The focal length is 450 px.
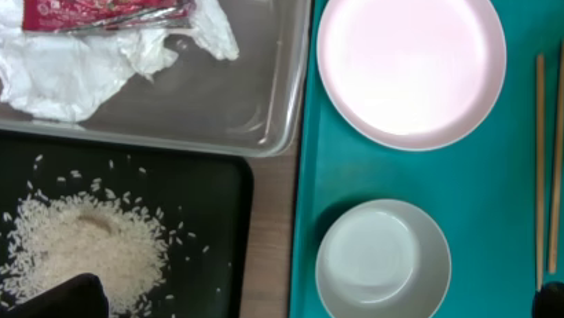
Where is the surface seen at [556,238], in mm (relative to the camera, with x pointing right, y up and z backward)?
(284, -83, -440)

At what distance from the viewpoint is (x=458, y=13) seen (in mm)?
430

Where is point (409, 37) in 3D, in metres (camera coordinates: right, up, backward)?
(0.126, 0.120, -0.429)

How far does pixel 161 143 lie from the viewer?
0.341 meters

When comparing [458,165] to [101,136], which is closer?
[101,136]

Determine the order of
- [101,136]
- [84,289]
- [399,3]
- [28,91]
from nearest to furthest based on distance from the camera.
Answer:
1. [84,289]
2. [101,136]
3. [28,91]
4. [399,3]

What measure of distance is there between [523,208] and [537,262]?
2.25 inches

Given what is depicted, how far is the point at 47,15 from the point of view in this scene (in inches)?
14.23

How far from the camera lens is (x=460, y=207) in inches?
17.10

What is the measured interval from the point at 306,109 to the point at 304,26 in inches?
3.98

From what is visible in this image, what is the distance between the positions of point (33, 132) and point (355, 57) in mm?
296

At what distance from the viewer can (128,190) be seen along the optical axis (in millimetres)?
413

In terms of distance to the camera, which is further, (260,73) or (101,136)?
(260,73)

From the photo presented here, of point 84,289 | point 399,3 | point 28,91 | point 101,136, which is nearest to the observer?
point 84,289

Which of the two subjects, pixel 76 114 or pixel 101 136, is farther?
pixel 76 114

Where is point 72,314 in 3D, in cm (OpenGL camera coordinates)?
(-3.9, -2.9, -8.8)

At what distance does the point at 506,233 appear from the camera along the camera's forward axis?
1.436 ft

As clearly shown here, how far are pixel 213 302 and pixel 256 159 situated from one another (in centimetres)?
13.6

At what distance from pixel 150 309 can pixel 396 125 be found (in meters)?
0.282

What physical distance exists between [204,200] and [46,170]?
138 millimetres

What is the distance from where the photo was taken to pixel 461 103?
43.1cm

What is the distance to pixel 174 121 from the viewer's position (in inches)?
16.38

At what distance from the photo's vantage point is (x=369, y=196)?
0.428 meters
